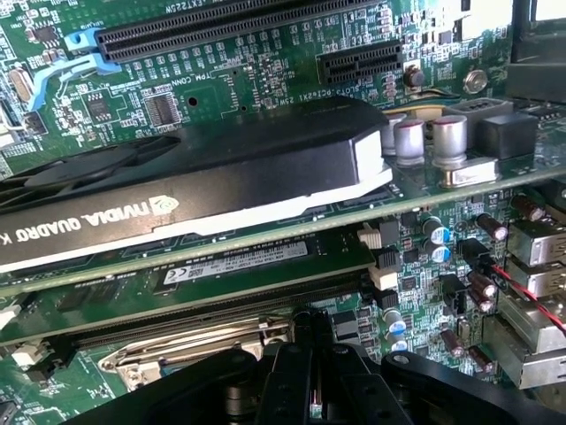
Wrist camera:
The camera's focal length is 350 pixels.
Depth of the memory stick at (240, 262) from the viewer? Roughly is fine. 13 cm.
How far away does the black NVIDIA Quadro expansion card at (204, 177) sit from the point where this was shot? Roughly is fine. 6 cm.
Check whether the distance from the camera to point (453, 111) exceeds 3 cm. Yes.
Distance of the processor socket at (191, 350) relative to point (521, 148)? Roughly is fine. 15 cm.
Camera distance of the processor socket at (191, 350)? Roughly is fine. 16 cm.
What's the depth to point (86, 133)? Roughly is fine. 12 cm.
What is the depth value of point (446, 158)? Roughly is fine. 7 cm.
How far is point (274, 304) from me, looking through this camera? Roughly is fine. 15 cm.
